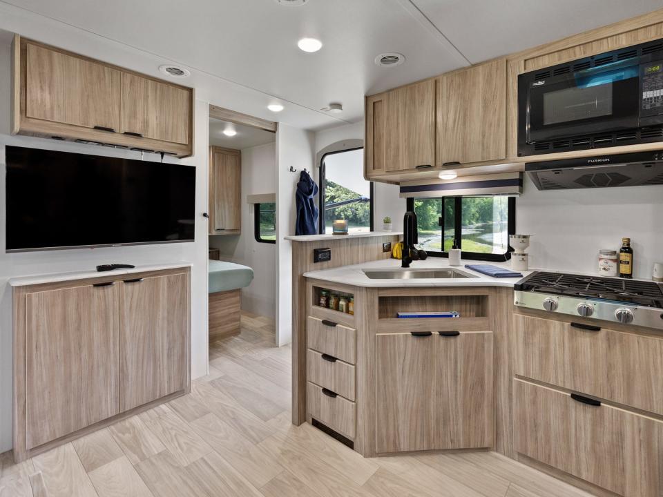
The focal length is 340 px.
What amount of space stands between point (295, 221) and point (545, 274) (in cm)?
254

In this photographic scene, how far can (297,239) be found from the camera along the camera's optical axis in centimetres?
220

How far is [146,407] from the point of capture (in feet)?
8.20

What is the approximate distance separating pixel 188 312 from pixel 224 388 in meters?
0.71

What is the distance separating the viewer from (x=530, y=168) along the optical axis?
6.97ft

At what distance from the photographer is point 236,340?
3930 millimetres

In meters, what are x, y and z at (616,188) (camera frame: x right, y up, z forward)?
(1.82, 0.38, 2.18)

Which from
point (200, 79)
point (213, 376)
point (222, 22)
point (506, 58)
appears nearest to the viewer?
point (222, 22)

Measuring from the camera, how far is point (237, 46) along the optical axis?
2.02 metres

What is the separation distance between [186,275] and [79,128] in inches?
46.6

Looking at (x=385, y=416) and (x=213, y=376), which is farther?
(x=213, y=376)

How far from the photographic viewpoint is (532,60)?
203 centimetres

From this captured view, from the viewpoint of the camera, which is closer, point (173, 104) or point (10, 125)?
point (10, 125)

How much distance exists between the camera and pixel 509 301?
194 centimetres

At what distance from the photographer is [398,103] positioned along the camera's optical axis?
8.54 ft

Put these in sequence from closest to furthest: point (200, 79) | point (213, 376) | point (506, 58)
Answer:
point (506, 58) → point (200, 79) → point (213, 376)

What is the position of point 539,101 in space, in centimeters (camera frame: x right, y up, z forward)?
(123, 86, 200)

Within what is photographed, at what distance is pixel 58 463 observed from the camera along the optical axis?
194cm

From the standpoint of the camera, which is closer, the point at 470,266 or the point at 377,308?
the point at 377,308

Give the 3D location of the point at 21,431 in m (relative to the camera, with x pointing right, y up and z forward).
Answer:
(-1.78, -1.04, 1.94)

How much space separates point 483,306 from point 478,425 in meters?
0.69

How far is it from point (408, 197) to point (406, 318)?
159 cm

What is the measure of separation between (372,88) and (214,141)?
2.78 meters
